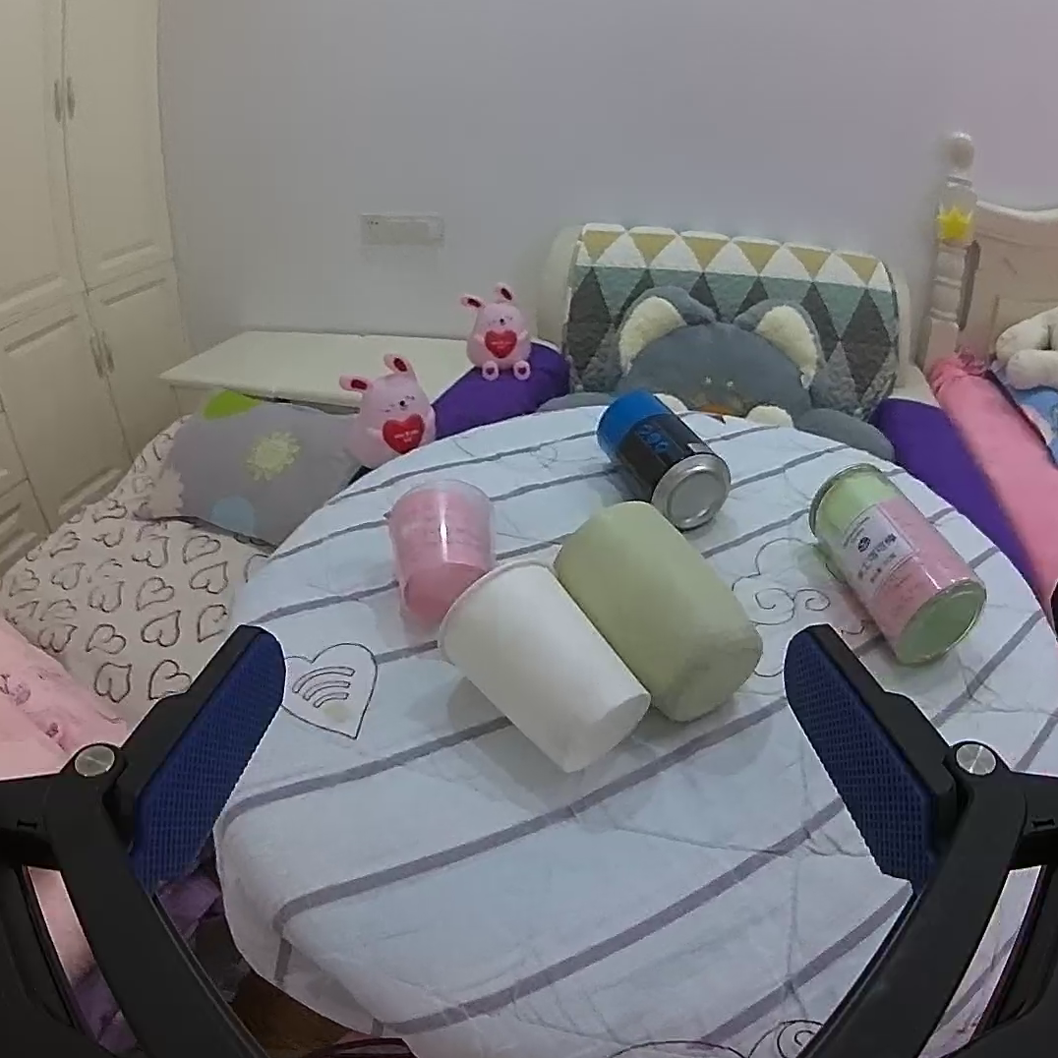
(1) If the lens is focused on the white cup at pixel (519, 635), should I tell the photographer to turn the focus nearer or farther to sharpen the blue can at pixel (672, 471)?
Solution: farther
(2) For the grey plush cushion at pixel (246, 467) to come early in a sideways sweep across the picture, which side should the sweep start on, left or right?
Solution: left
(3) If a depth map placed the blue can at pixel (672, 471) at the distance where the white cup at pixel (519, 635) really is, would the mapped distance for the blue can at pixel (672, 471) be too low or too high?
Solution: too low
(4) To slide the grey plush cushion at pixel (246, 467) away from the centre of the photo, which side of it should you push on, right or left?
Solution: right
